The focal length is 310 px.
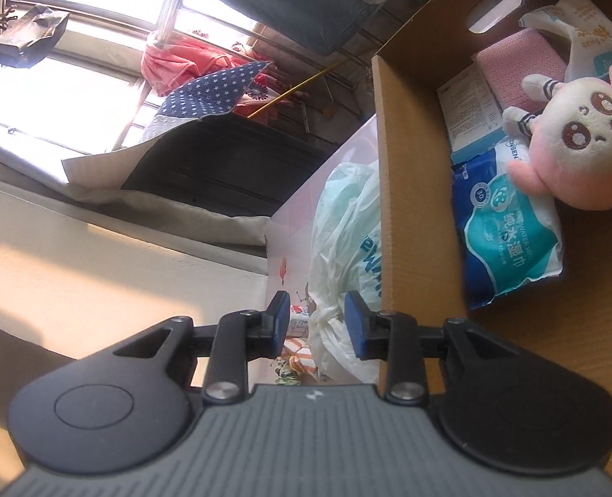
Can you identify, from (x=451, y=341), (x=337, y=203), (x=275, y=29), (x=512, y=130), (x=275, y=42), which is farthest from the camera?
(x=275, y=42)

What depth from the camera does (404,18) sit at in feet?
3.592

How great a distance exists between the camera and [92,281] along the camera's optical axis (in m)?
0.545

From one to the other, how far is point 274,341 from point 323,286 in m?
0.239

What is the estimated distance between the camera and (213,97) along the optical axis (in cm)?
83.6

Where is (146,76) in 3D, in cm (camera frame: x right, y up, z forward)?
(-86.8, 90.3, 134.4)

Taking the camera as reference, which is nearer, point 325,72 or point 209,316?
point 209,316

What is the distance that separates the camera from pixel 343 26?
43.44 inches

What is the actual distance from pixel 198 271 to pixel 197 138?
1.347 ft

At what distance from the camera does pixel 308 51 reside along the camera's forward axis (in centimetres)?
132.4

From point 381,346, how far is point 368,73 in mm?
1556

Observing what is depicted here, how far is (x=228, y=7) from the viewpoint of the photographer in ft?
3.576

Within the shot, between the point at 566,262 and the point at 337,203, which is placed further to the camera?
the point at 337,203

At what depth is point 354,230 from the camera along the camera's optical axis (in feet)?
0.968

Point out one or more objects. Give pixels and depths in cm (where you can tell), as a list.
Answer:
- cream wall [100,271]: 56.1 cm
- plastic bag [344,238]: 30.1 cm
- plush [583,154]
- wipes pack [508,238]: 19.4 cm
- box wall [411,204]: 23.0 cm

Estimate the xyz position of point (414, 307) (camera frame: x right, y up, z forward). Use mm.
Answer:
(73, -40, 200)

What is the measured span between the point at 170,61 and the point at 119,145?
0.494 meters

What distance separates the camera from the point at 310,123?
151.7 centimetres
